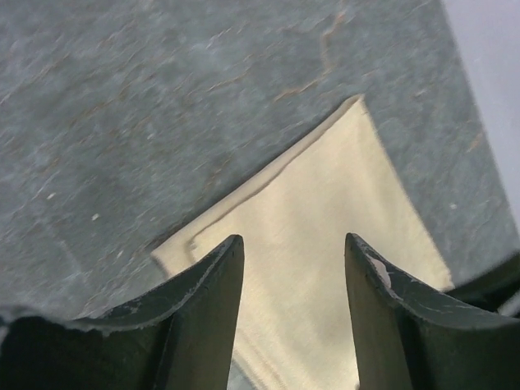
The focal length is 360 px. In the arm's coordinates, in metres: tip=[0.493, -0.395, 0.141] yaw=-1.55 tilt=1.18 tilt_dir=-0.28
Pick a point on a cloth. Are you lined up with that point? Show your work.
Cloth: pixel (326, 193)
Where the gripper would land if lowered vertically: (191, 254)
Gap right in the image ≈ 0.117 m
Gap up in the image ≈ 0.056 m
Image right, in the arm's axes = (cos(yaw), sin(yaw)) = (cos(-1.55), sin(-1.55)) = (0.021, -1.000)
Image up, in the arm's axes = (-sin(yaw), cos(yaw)) = (1.000, 0.021)
Move = gap right × image right + gap up × image up = 0.117 × (0.021, -1.000) + 0.056 × (1.000, 0.021) = (0.058, -0.116) m
Goal = tip + move = (0.493, -0.395) + (0.058, -0.116) = (0.551, -0.511) m
Distance to move = √(0.058² + (-0.116)²) = 0.130 m
Lined up (within 0.02 m)? 0.130 ≥ 0.02, so no
